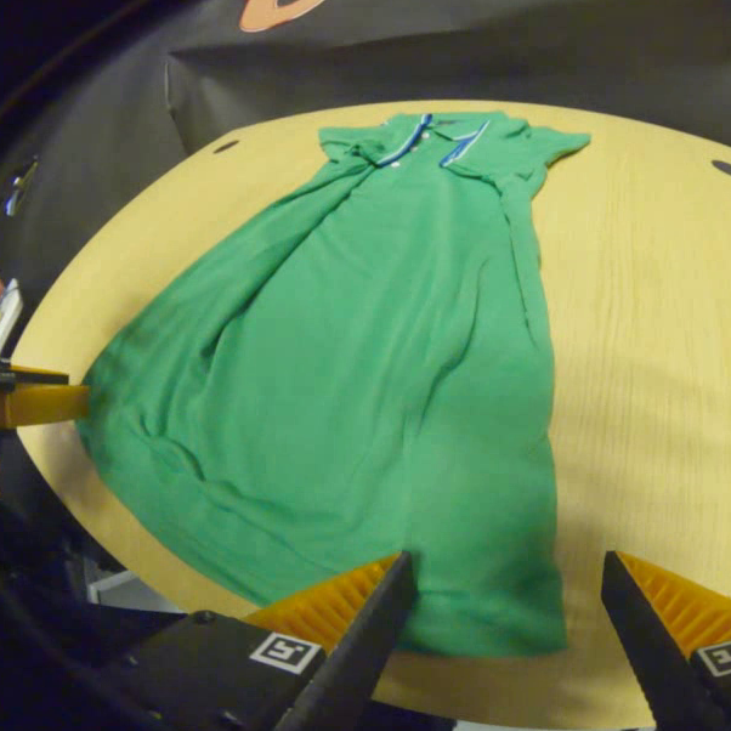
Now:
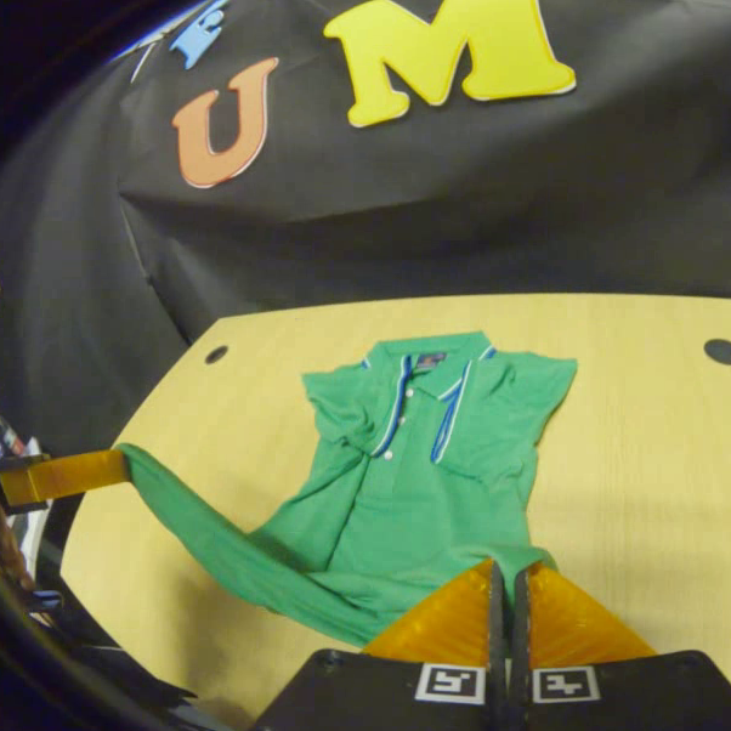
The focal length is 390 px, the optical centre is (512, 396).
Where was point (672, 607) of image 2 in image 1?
[689, 301]
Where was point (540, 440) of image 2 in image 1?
[553, 165]
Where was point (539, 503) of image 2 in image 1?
[545, 202]
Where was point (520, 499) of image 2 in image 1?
[527, 192]
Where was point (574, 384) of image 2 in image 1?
[590, 146]
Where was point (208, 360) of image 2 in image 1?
[216, 151]
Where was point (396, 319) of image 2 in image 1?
[417, 109]
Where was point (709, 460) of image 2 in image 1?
[714, 216]
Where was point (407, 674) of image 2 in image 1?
on the gripper
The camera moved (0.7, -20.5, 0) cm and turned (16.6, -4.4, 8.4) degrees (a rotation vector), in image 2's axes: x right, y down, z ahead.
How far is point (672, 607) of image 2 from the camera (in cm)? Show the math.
Match in image 1: (689, 301)
Lens distortion: too large to triangulate
Depth by eye ≈ 23.9 cm
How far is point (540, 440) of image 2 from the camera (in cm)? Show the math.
Match in image 1: (553, 165)
Lens distortion: too large to triangulate
Depth by eye ≈ 38.3 cm
